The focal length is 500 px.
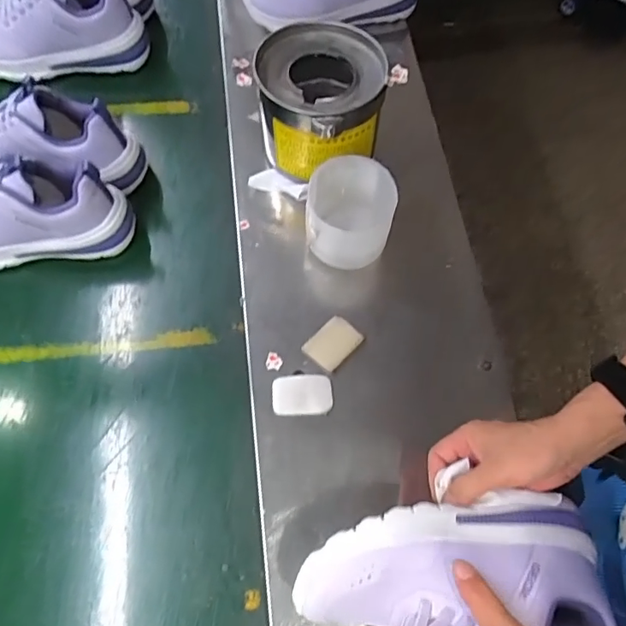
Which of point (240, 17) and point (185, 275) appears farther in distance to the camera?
point (240, 17)

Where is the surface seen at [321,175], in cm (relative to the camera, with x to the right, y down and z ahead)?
(1.1, -14.0, 53.1)

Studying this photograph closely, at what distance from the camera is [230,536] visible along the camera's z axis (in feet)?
1.558

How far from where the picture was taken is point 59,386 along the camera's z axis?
1.764 feet

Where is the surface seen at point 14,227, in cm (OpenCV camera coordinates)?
(-30.7, -8.7, 54.1)

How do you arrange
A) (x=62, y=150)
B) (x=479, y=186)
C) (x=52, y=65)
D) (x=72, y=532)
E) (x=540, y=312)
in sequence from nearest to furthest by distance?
1. (x=72, y=532)
2. (x=62, y=150)
3. (x=52, y=65)
4. (x=540, y=312)
5. (x=479, y=186)

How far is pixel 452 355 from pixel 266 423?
21.0cm

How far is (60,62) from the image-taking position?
2.271 feet

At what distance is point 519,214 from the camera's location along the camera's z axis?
1503mm

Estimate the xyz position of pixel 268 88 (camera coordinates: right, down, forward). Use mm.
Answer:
(-45, -228, 534)

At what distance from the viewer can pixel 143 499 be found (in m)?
0.488

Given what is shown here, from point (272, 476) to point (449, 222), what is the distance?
1.159 ft

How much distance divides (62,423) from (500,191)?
4.562ft

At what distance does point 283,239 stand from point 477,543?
379 millimetres

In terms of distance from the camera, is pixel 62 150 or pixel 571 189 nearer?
pixel 62 150

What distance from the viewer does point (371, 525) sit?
359mm

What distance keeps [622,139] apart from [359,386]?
158.6 centimetres

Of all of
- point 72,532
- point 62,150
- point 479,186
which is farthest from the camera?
point 479,186

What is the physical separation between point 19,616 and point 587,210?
1.659 meters

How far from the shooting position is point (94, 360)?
1.800 feet

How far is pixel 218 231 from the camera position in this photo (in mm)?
609

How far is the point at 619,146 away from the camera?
161.6 centimetres

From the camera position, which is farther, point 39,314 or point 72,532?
point 39,314
